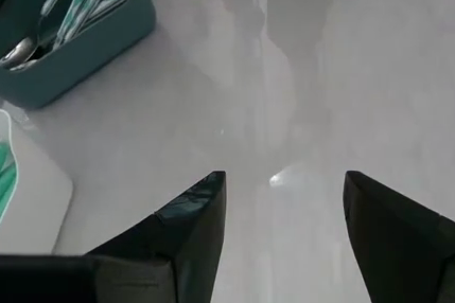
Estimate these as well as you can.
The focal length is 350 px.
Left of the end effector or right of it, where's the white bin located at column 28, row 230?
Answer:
left
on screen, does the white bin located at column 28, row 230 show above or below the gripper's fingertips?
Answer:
below
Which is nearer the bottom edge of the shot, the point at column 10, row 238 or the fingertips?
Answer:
the point at column 10, row 238
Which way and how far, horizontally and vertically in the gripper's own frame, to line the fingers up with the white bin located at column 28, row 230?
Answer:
left 162 millimetres; down 85 millimetres
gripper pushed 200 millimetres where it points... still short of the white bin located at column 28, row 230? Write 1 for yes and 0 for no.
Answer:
0
